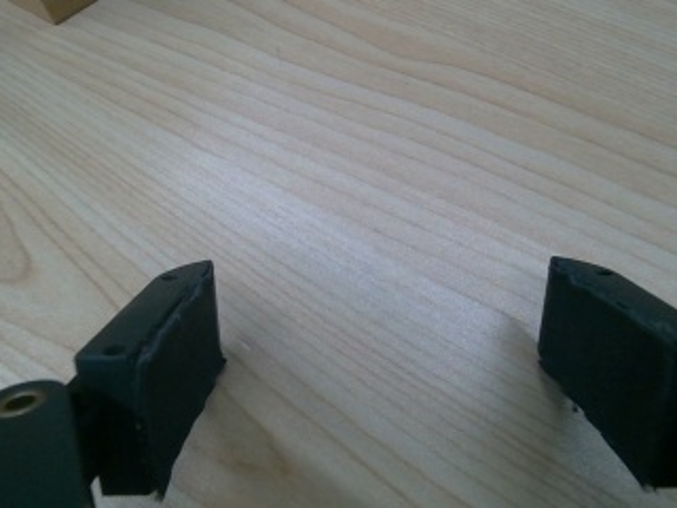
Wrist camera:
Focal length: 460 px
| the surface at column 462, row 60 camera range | 0.153 meters. |
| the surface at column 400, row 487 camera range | 0.090 meters. |
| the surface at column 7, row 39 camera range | 0.161 meters. |
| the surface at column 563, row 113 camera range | 0.140 meters. |
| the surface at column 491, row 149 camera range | 0.133 meters. |
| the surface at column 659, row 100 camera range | 0.143 meters. |
